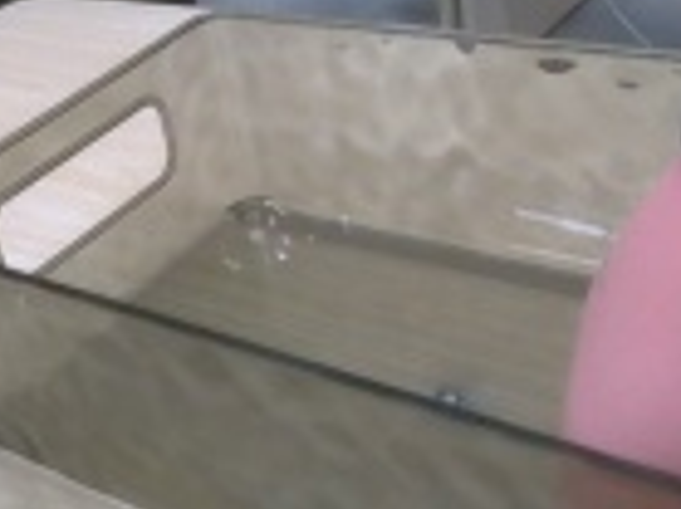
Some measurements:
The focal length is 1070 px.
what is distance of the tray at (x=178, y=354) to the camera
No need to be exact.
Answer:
227 mm
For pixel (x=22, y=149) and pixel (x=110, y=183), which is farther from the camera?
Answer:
pixel (x=110, y=183)
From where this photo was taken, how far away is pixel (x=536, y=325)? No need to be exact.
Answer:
337 mm
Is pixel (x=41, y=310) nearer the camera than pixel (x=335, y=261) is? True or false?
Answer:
true
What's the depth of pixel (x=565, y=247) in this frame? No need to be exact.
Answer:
356 mm
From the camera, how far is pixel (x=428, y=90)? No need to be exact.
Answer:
353 mm
